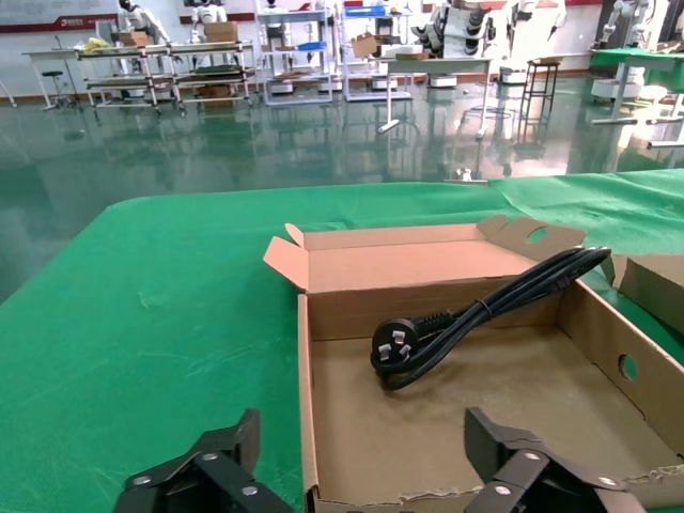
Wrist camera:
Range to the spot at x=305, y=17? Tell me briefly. Maybe 14.0 ft.
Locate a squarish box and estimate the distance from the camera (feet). x=652, y=283, 1.3 ft
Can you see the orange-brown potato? No.
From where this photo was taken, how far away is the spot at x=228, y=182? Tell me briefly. Somewhere near 9.2 ft.
